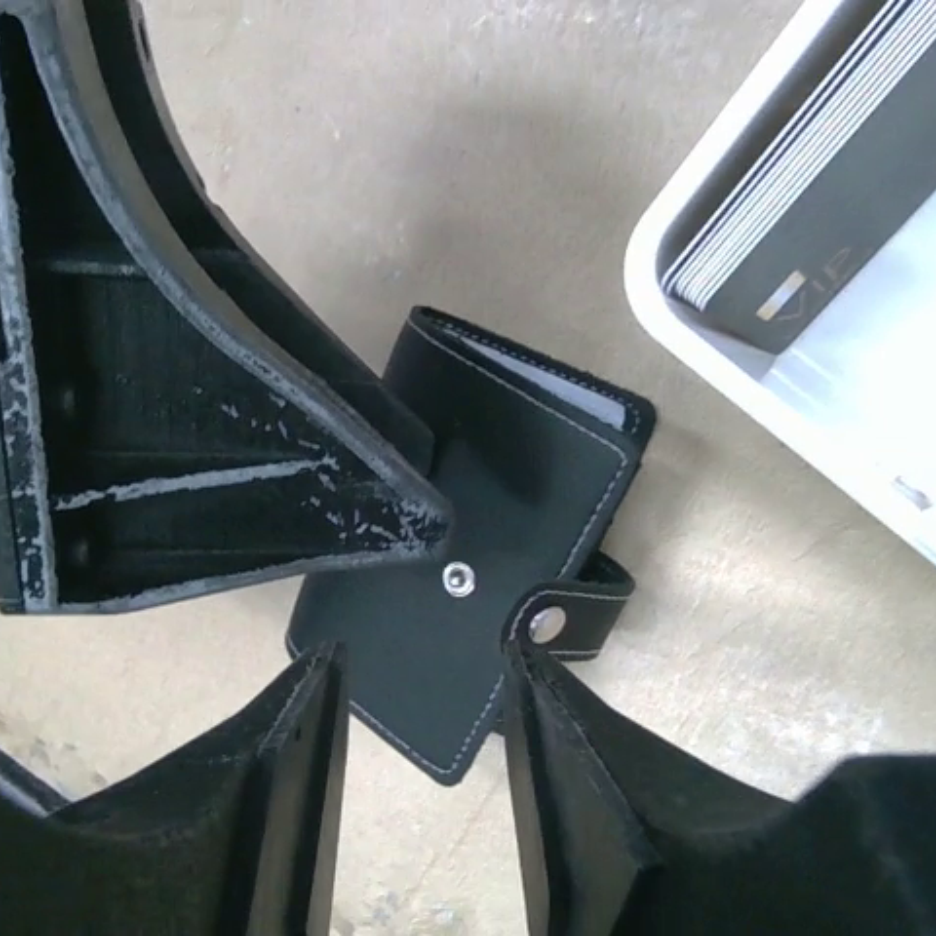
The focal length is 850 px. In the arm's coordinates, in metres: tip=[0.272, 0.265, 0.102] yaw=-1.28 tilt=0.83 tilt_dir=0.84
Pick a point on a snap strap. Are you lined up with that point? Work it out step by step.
Snap strap: pixel (564, 615)
Spot straight below the gripper: (540, 625)
Error right in the image ≈ 0.005 m
Error up in the image ≈ 0.002 m
Image right, in the arm's axes = (cos(yaw), sin(yaw)) = (cos(-1.28), sin(-1.28)) = (0.287, -0.958)
Image up, in the arm's axes = (-sin(yaw), cos(yaw)) = (0.958, 0.287)
Move = error right × image right + error up × image up = 0.005 × (0.287, -0.958) + 0.002 × (0.958, 0.287) = (0.003, -0.004) m
Target = tip + move = (0.272, 0.265) + (0.003, -0.004) = (0.275, 0.261) m
Length of the move = √(0.003² + (-0.004)²) = 0.005 m
Lined up (within 0.02 m)? 0.005 < 0.02, so yes
